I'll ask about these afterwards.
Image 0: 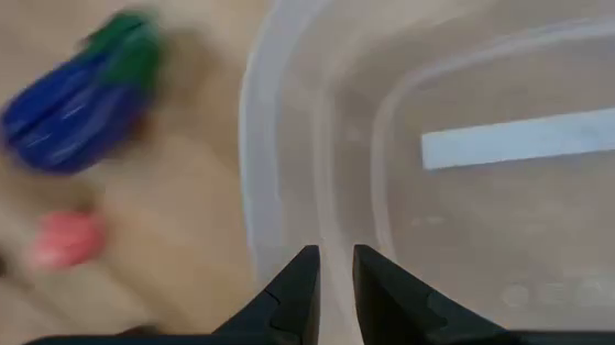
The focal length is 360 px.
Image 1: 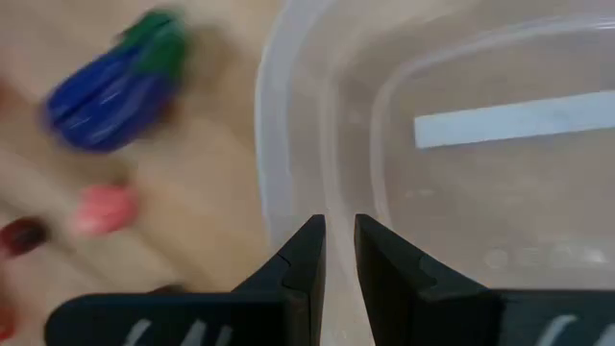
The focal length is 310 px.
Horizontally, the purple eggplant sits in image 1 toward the left.
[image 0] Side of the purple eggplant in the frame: left.
